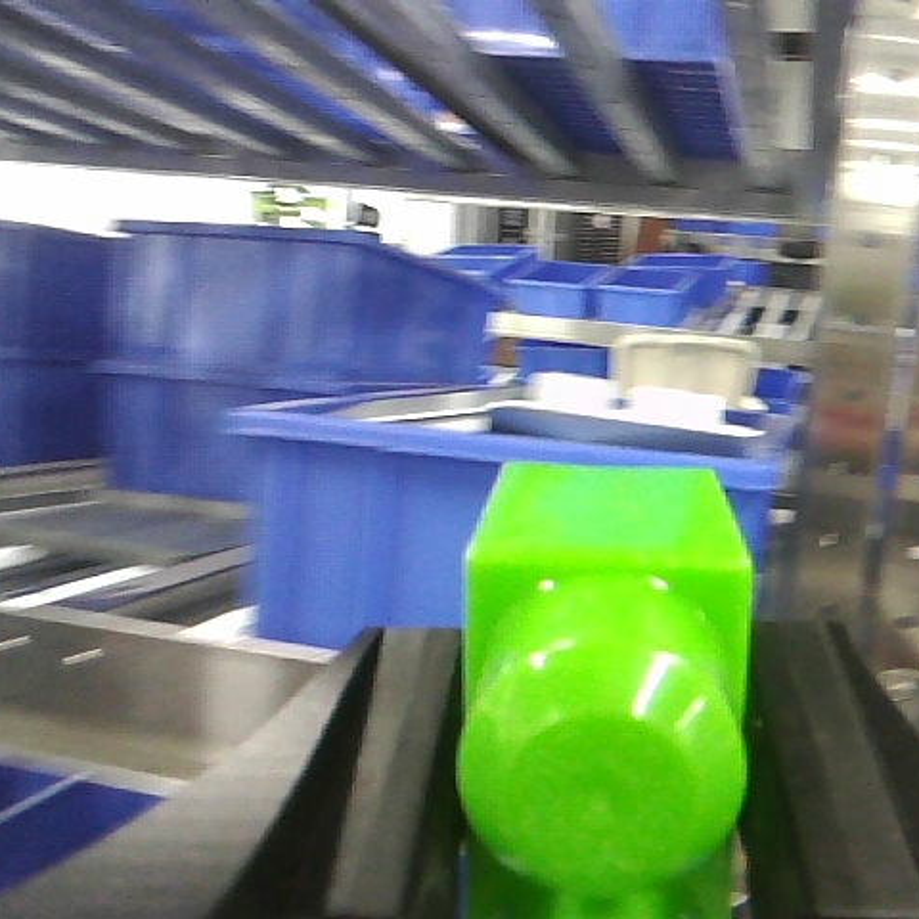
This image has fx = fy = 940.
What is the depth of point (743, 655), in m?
0.10
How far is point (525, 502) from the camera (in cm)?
11.4
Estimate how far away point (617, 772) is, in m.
0.09
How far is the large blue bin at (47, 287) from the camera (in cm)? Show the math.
Real span ≈ 14.8 cm
Opposite edges: (41, 354), (54, 229)
Apparent span = √((54 − 41)² + (354 − 229)²) = 126 px
Distance = focal length × real span / apparent span = 940 × 14.8 / 126 = 110.4 cm
